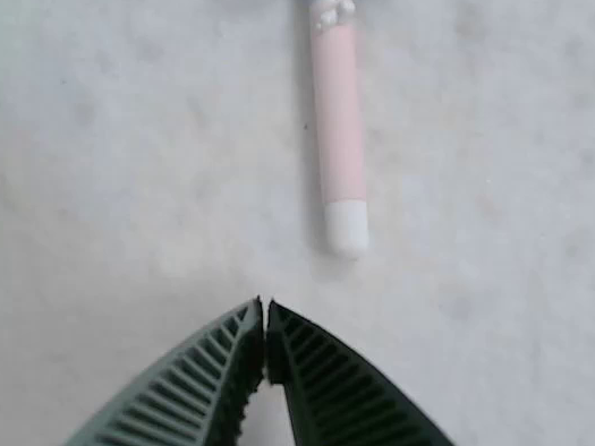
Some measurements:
For this photo, is point (18, 39) or the pink pen at (339, 142) closer to the camera?
=> The pink pen at (339, 142).
what depth is point (405, 152) at
=> I'd say 144 mm.
What is the distance between the camera and point (18, 380)?
=> I'd say 146 mm.
